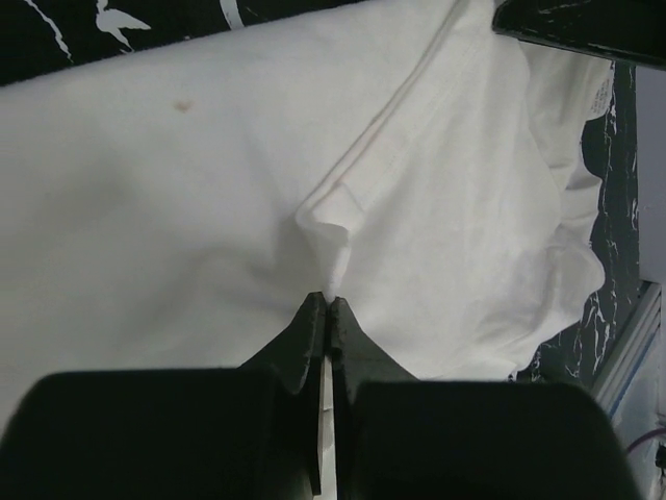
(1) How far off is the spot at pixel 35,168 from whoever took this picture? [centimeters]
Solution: 10.4 cm
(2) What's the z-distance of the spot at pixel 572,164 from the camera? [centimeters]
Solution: 26.5 cm
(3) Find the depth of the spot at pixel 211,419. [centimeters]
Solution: 3.3 cm
